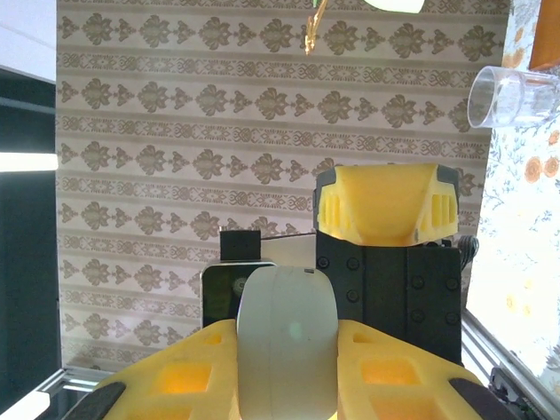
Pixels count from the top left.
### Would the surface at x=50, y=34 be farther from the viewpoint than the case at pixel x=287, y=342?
yes

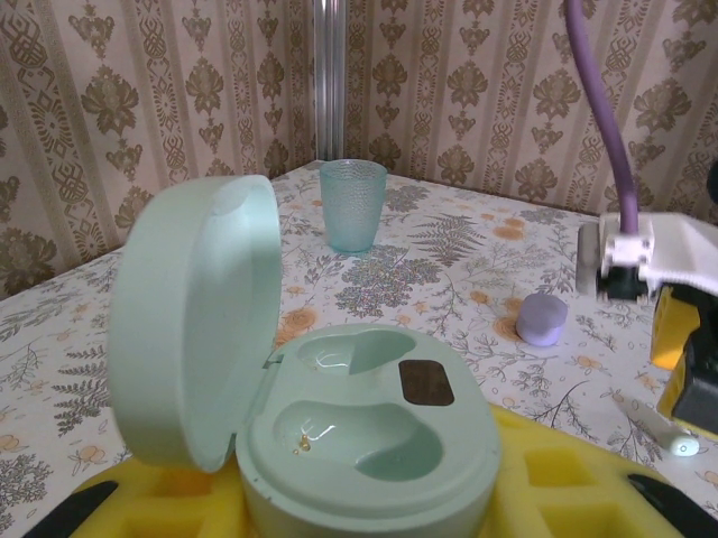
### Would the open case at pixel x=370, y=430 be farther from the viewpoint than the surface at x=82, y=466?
no

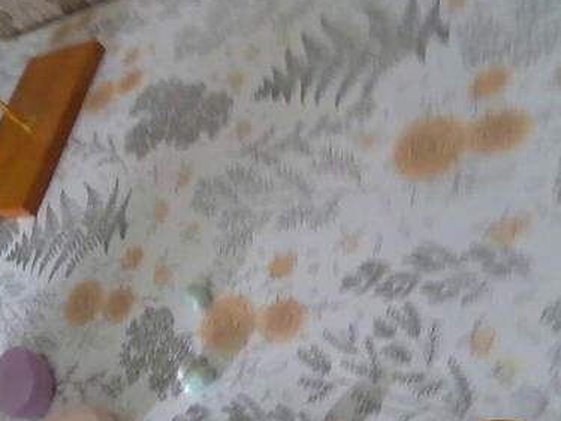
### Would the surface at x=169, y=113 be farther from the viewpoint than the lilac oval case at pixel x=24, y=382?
yes

